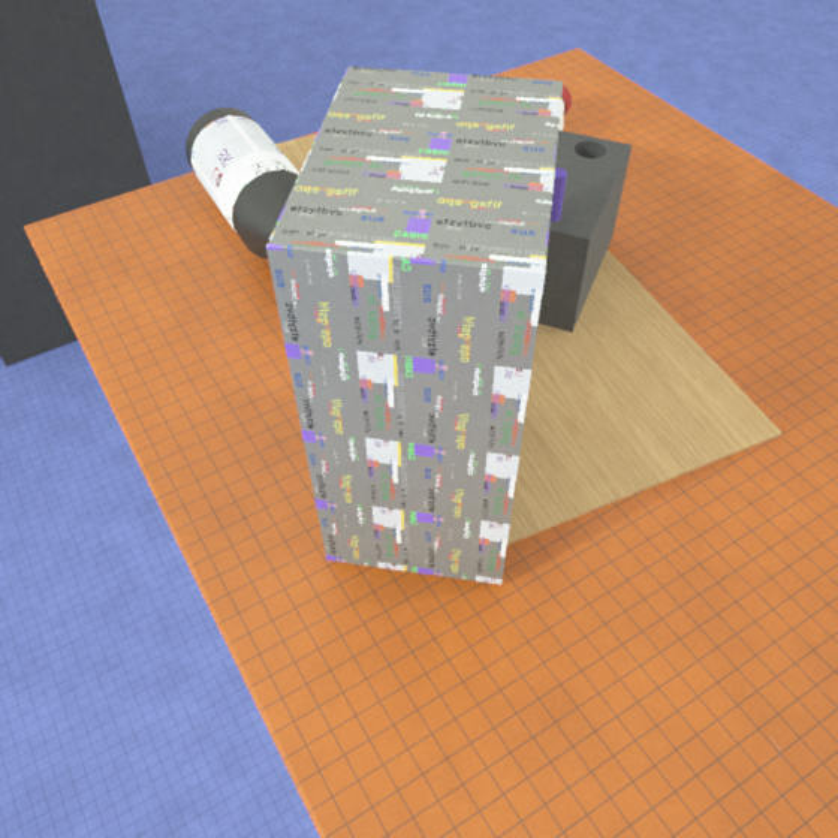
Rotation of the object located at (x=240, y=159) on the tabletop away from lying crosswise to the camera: 60°
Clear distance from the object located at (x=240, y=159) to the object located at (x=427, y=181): 10.0 centimetres
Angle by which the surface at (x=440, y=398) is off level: 90°
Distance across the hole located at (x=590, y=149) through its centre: 2.2 centimetres
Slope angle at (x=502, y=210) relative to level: 0°
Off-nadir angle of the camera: 40°
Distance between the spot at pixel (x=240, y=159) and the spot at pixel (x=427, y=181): 33.0 centimetres
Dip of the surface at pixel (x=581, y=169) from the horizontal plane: 0°
